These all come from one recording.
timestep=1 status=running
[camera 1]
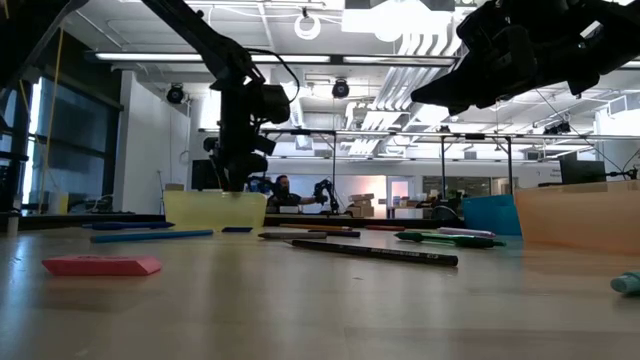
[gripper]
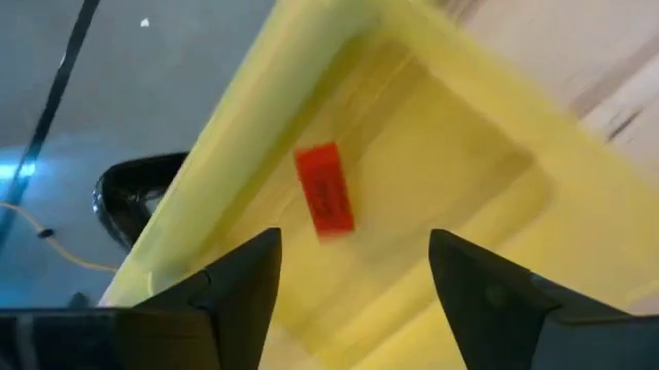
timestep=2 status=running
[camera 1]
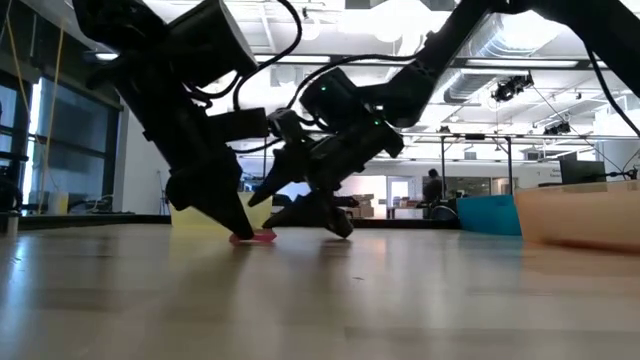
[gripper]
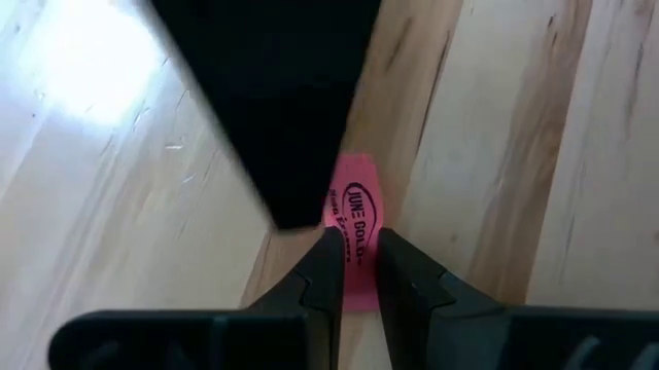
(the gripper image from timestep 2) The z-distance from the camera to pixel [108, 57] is 16 centimeters.
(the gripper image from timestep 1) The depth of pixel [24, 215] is 182 centimeters.
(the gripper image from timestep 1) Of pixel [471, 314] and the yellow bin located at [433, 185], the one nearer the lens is pixel [471, 314].
